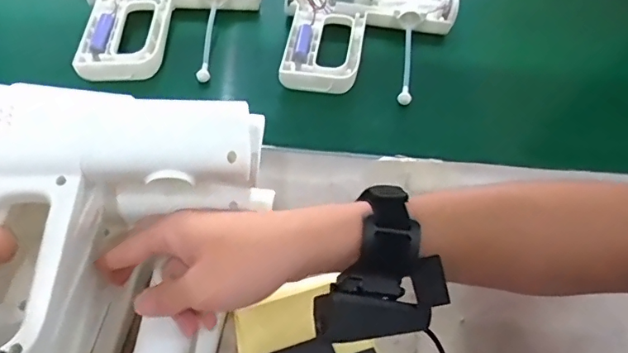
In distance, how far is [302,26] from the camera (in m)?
0.577

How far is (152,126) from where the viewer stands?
317mm

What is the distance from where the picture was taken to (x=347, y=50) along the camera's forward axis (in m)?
0.575

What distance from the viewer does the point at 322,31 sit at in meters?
0.582

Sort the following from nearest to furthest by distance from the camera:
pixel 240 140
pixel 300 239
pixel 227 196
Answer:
pixel 300 239
pixel 240 140
pixel 227 196

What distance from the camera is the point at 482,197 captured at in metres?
0.325

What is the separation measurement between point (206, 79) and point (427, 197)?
31.7 centimetres

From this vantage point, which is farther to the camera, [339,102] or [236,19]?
[236,19]

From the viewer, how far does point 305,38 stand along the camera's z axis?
56.7 cm

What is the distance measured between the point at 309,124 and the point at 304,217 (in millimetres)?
280

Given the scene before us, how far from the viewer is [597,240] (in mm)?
326

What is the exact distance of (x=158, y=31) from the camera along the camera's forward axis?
55.9 cm

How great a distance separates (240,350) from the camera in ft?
1.251

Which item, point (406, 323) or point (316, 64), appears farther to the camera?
point (316, 64)

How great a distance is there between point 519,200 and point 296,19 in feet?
1.218

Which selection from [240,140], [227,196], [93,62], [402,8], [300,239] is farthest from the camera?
[402,8]

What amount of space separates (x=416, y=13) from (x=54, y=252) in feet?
1.574

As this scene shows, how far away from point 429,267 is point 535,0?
693mm

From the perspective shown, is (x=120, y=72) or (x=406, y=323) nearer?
(x=406, y=323)

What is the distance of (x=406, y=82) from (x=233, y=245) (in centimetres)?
34.8

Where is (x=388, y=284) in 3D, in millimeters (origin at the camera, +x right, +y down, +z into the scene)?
(46, 66, 307)

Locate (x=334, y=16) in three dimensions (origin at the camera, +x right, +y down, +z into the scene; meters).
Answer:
(0.024, -0.193, 0.590)

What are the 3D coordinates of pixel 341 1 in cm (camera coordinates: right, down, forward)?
(3.4, -21.7, 60.4)
